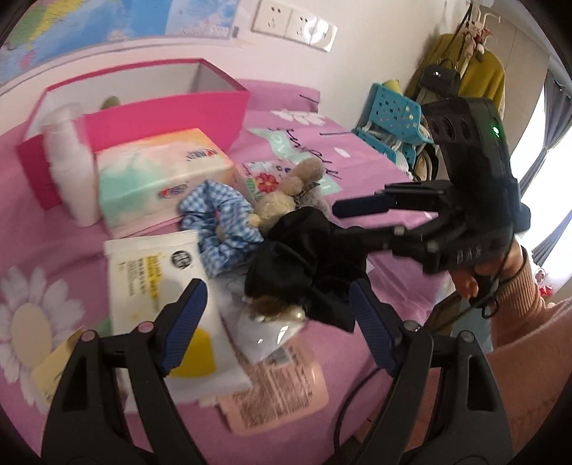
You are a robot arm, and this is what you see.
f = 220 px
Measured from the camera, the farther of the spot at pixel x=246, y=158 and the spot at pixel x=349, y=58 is the spot at pixel x=349, y=58.
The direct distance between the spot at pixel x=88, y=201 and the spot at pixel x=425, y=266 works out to 26 cm.
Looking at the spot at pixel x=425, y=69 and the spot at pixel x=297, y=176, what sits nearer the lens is the spot at pixel x=297, y=176.
